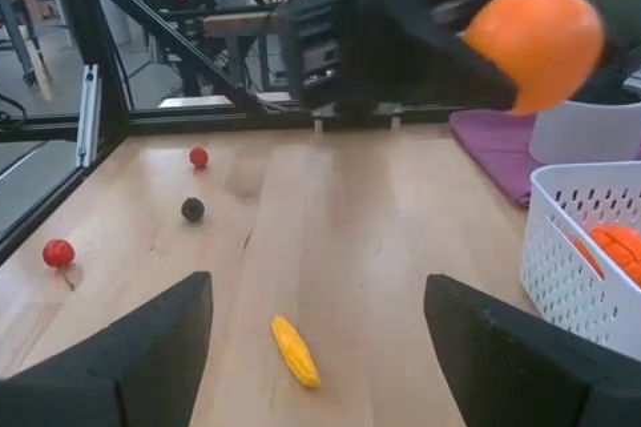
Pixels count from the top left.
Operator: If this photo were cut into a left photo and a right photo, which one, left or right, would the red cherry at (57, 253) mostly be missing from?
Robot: Right
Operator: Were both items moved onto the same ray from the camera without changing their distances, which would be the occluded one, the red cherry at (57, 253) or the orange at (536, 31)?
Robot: The red cherry
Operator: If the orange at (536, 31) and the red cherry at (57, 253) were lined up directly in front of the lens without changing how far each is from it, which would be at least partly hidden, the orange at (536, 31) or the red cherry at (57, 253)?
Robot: The red cherry
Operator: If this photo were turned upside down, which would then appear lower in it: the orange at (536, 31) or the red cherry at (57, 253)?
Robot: The orange
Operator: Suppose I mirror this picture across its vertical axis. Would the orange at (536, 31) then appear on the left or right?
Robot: Left
